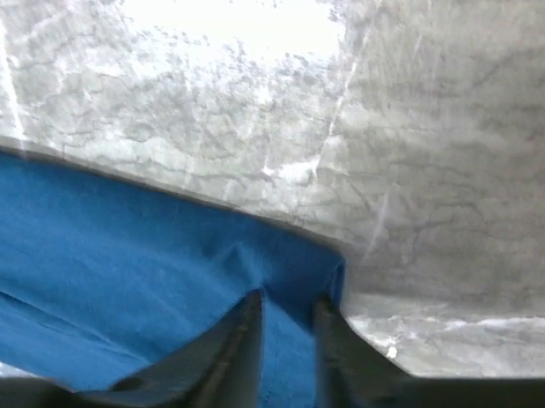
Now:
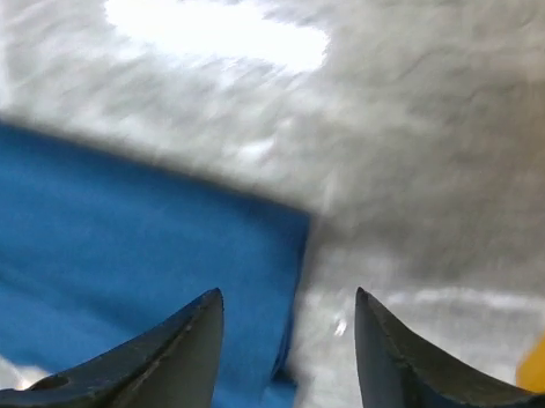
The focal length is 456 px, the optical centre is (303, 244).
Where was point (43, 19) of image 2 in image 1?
[55, 35]
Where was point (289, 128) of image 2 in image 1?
[338, 147]
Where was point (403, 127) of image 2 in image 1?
[474, 143]
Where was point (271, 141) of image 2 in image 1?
[316, 161]
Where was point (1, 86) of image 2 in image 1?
[15, 110]
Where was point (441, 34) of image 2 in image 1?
[529, 33]
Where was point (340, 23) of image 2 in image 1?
[403, 25]
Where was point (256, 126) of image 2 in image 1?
[299, 145]
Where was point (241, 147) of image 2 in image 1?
[282, 168]
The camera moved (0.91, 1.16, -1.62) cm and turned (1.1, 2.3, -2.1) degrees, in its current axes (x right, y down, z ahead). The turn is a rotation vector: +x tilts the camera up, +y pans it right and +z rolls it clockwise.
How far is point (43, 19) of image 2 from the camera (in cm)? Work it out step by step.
In image 1: (55, 35)
Lens distortion: small
With the camera's turn undone = (55, 35) rotated by (-1.1, -2.3, 2.1) degrees = (41, 32)
Disparity in y = 32 - 19 = 13 px
Pixels from centre = 32 - 244 = -212 px
Depth = (focal length * move down - pixels from centre * move ahead) / disparity = (456 * 1.16 - (-212) * (-1.62)) / 13 = (528.96 - 343.44) / 13 = 185.52 / 13 = 14.3 cm
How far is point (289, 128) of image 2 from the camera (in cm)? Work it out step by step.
In image 1: (338, 147)
Lens distortion: small
With the camera's turn undone = (338, 147) rotated by (-1.1, -2.3, 2.1) degrees = (323, 157)
Disparity in x = 323 - 289 = 34 px
Pixels from centre = 323 - 303 = 20 px
Depth = (focal length * move right - pixels from centre * move ahead) / disparity = (456 * 0.91 - 20 * (-1.62)) / 34 = (414.96 - (-32.4)) / 34 = 447.36 / 34 = 13.2 cm
